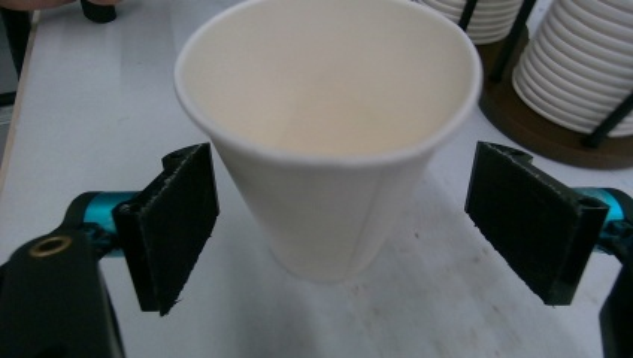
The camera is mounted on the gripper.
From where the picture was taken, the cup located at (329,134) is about 12.6 cm away.
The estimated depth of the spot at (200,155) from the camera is 9.3 cm.
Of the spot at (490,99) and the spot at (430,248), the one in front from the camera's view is the spot at (430,248).
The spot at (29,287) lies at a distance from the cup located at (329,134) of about 9.6 cm.
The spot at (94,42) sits 25.5 cm from the camera.
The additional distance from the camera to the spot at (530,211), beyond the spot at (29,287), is 2.6 cm.
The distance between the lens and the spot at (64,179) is 17.1 cm.
